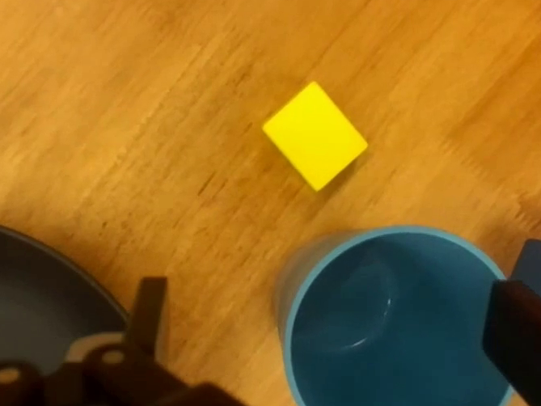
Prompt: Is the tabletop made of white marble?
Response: No, it looks like wood

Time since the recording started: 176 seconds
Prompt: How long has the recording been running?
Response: It has been running for 176 seconds.

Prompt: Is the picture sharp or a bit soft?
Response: A bit soft

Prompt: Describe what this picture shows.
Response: A yellow block and a blue cup sit on a wooden surface, with a dark round dish at the left and dark gripper parts at the bottom and right edges.

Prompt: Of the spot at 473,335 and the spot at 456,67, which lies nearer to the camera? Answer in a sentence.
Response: Of the spot at 473,335 and the spot at 456,67, the camera is closer to the spot at 473,335.

